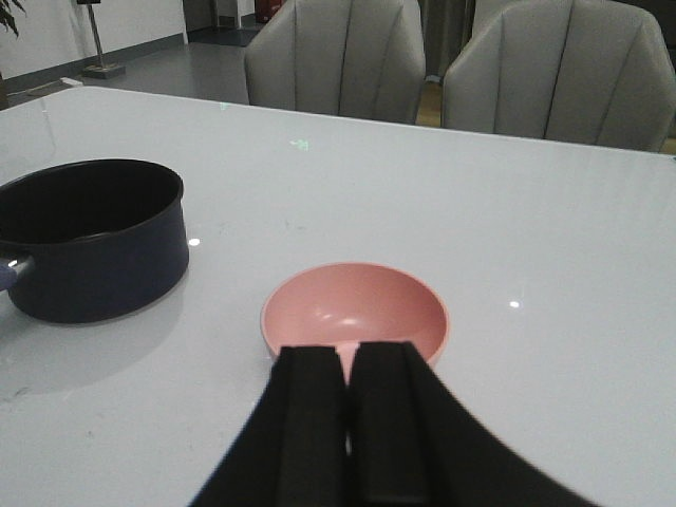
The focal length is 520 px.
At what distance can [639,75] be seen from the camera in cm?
106.4

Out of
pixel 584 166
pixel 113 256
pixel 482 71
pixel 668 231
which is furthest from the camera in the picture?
pixel 482 71

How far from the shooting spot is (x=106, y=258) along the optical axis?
41.5 centimetres

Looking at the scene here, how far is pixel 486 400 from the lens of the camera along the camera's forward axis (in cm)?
37.8

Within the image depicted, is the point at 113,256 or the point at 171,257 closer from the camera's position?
the point at 113,256

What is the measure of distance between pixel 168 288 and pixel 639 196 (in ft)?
1.89

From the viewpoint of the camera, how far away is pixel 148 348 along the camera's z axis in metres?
0.42

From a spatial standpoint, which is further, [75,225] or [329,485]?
[75,225]

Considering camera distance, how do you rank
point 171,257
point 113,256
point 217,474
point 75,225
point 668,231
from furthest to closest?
point 668,231
point 75,225
point 171,257
point 113,256
point 217,474

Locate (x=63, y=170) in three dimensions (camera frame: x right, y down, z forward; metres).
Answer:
(-0.269, -0.070, 0.519)

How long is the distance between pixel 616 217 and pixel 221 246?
1.502 ft

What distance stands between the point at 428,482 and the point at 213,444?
297 mm

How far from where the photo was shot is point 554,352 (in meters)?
0.42

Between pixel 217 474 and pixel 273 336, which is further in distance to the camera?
pixel 273 336

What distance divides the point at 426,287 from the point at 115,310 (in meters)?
0.26

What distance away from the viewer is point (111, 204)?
0.56 m

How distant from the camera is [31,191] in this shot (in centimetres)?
49.7

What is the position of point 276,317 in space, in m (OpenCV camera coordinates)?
(-0.043, 0.055, 0.380)

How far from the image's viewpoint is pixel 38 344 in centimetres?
42.7

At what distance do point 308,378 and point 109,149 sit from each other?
786 millimetres

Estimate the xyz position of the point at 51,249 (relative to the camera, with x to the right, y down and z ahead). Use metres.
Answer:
(-0.214, 0.006, 0.395)

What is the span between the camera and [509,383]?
39.2 centimetres

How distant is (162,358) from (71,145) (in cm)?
53.8
